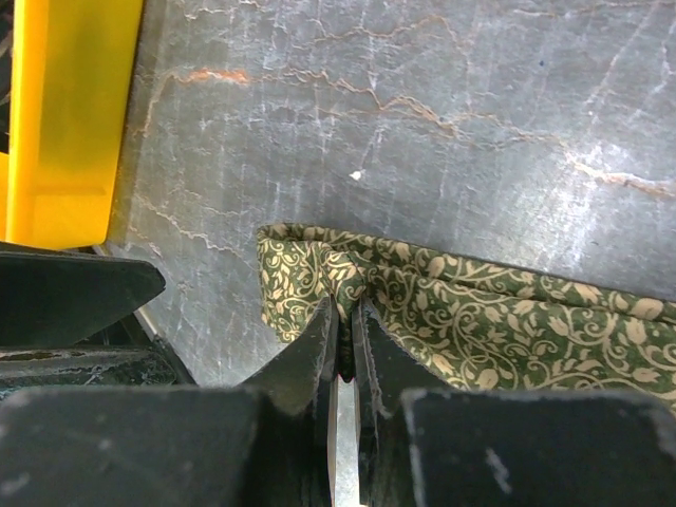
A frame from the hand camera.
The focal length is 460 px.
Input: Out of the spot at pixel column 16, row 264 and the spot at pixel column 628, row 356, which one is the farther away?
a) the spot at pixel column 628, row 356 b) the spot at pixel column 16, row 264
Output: b) the spot at pixel column 16, row 264
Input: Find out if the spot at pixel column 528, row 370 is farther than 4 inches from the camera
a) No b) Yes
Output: b) Yes
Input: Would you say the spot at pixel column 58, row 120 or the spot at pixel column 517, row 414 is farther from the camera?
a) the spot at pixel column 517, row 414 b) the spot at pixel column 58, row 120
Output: b) the spot at pixel column 58, row 120
